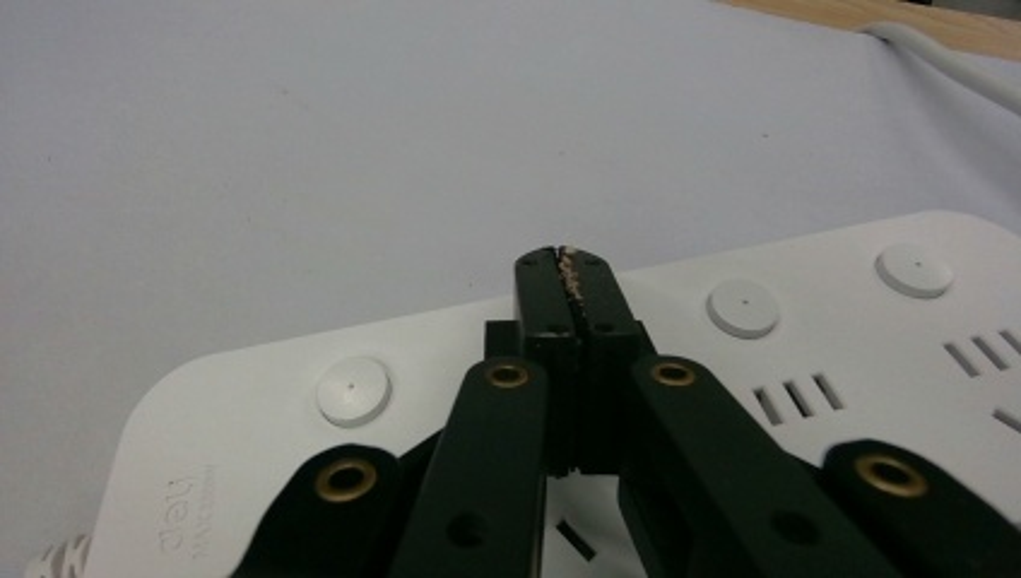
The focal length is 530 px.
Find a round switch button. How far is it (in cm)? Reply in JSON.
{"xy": [742, 307], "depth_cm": 11.3}
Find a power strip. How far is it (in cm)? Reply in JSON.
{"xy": [848, 323], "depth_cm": 11.1}
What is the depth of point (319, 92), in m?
0.252
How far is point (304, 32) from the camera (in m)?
0.300
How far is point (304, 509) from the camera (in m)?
0.055
